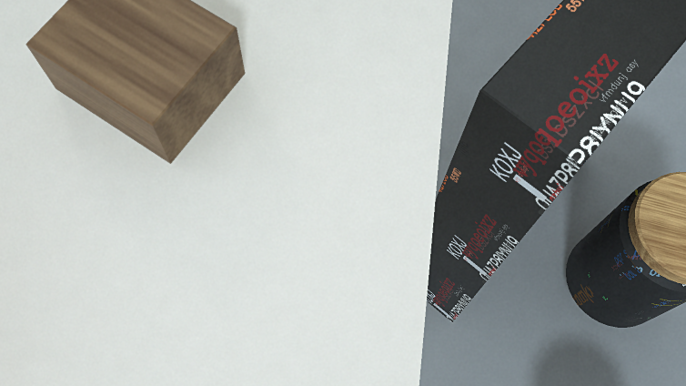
Prompt: Determine whether the block @ (x=140, y=57) is located at a distance greater than 50 centimetres from the camera.
Response: nope

Prompt: Need depth of the box @ (x=555, y=114) from the camera. [cm] Round it. Spell it out.
Response: thirty-one centimetres

Prompt: Using depth, how far is the block @ (x=140, y=57) from the jar @ (x=655, y=250), in cm? Round it. Spell it out.
Response: thirty-six centimetres

Prompt: From the camera, how far is the spot at (x=193, y=53), in cm? Round it. Spell it out.
Response: twenty-four centimetres

Prompt: Is the spot at (x=434, y=351) farther from the camera than the jar @ (x=655, y=250), or is it the other way around?
Response: the spot at (x=434, y=351)

Prompt: Range to the spot at (x=310, y=91), in cm? Round it. Spell it out.
Response: twenty-seven centimetres

Prompt: How much distance separates the camera from the spot at (x=158, y=187), in cm? Round it. Spell it out.
Response: twenty-five centimetres

Prompt: how far away is the spot at (x=277, y=106) from the camera in this shot
[cm] Round it. Spell it out.
Response: twenty-six centimetres

